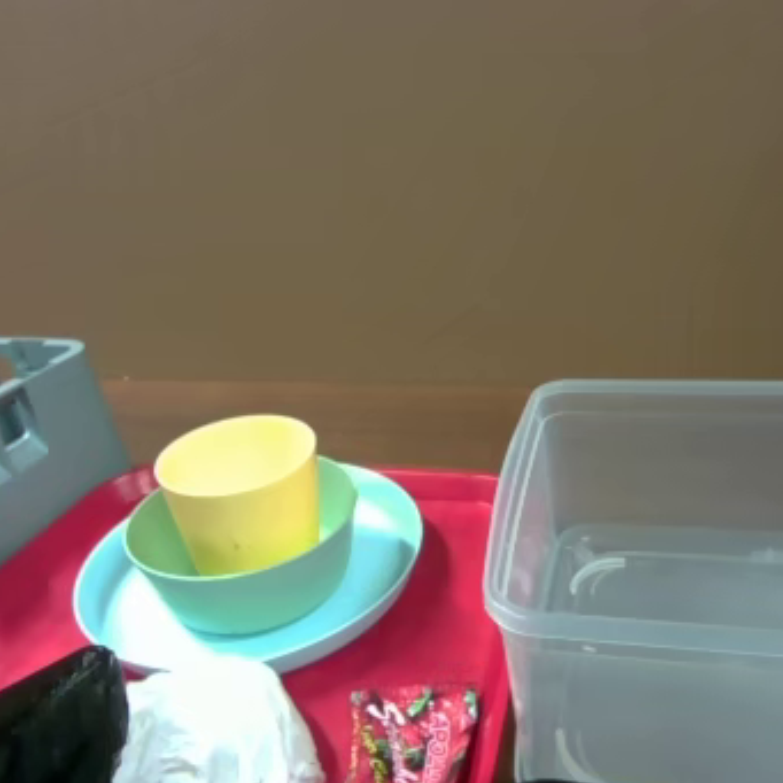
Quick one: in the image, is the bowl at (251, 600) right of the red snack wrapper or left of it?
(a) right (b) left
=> b
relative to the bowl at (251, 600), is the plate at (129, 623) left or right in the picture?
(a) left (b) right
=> a
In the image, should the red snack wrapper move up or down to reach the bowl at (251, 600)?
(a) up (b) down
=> a
